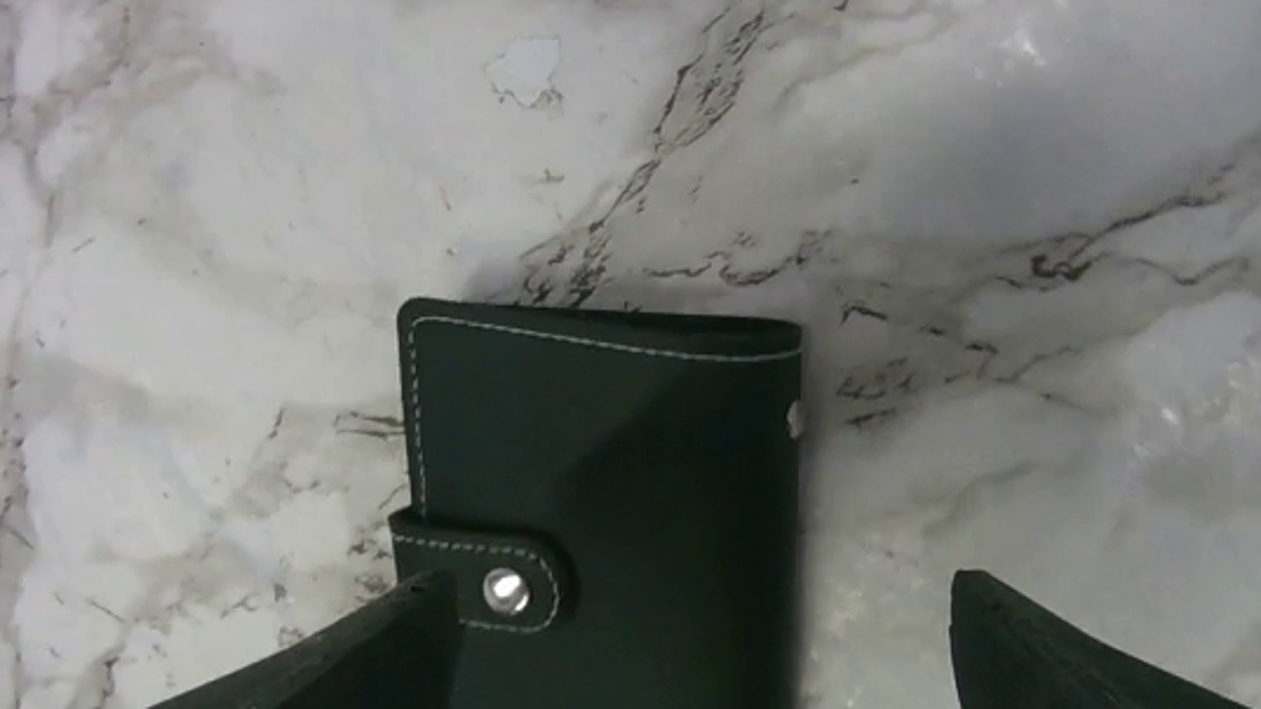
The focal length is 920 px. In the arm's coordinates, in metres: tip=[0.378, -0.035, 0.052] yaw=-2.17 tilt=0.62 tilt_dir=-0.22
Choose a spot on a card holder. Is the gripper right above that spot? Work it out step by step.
Card holder: pixel (602, 571)
Going straight down, the gripper lands at: (731, 551)
Error right in the picture: about -0.025 m
Error up in the picture: about -0.006 m
Picture right, in the arm's axes = (cos(yaw), sin(yaw)) = (cos(-2.17), sin(-2.17)) = (-0.564, -0.826)
Picture up, in the arm's axes = (-sin(yaw), cos(yaw)) = (0.826, -0.564)
Move = error right * picture right + error up * picture up = -0.025 * (-0.564, -0.826) + (-0.006) * (0.826, -0.564) = (0.009, 0.024) m
Goal = tip + move = (0.378, -0.035) + (0.009, 0.024) = (0.387, -0.011) m
Length of the move = sqrt(0.009^2 + 0.024^2) = 0.026 m
Lined up (within 0.02 m)? 0.026 >= 0.02, so no
